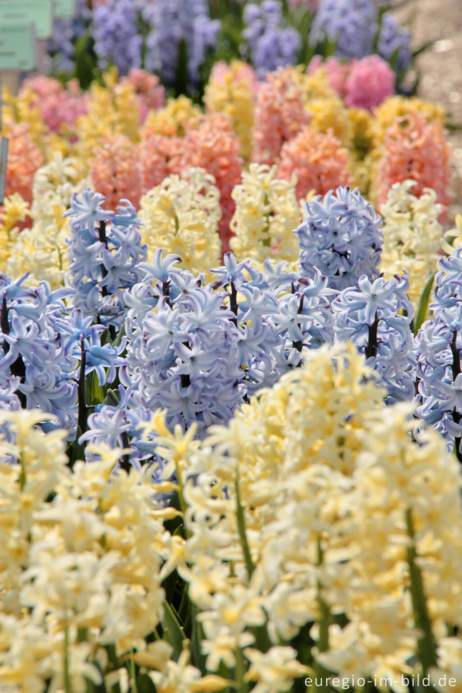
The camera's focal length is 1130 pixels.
estimated depth of the pale pink hyacinth seen at (214, 160) - 136.4 cm
line length the pale pink hyacinth seen at (214, 160) to the cluster of blue blooms seen at (103, 256) - 39.9 cm
the cluster of blue blooms seen at (103, 256) depth (from camera) - 100.4 cm
depth at pixel (271, 447) - 69.7 cm
3D distance between pixel (271, 447) and pixel (90, 288) - 37.5 cm
pixel (90, 288) depth - 102.0 cm
